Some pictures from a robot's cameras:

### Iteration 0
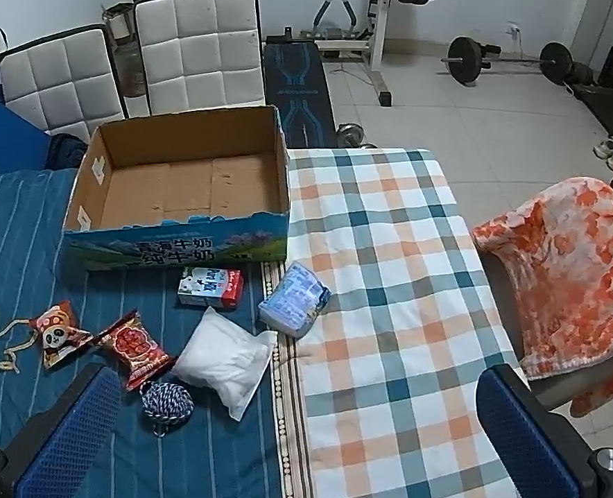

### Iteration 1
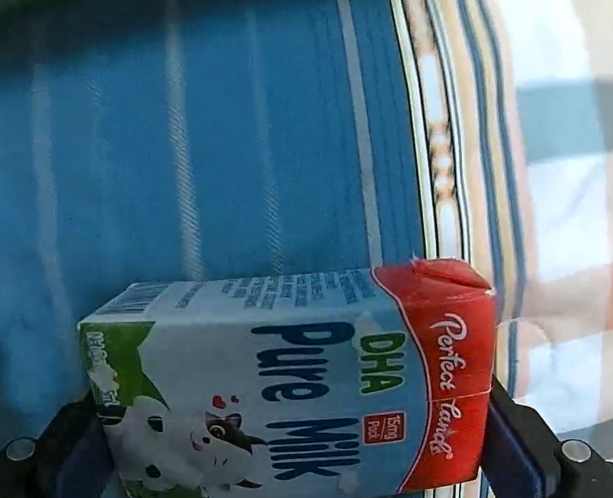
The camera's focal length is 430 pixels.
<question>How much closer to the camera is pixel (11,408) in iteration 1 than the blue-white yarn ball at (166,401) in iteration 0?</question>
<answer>30.8 cm.</answer>
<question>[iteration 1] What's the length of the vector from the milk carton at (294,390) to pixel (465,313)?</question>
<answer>3.9 cm.</answer>
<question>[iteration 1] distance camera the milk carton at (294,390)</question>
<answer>8.7 cm.</answer>
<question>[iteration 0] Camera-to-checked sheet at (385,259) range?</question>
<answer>66.9 cm.</answer>
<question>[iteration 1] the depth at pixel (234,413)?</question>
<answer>8.8 cm.</answer>
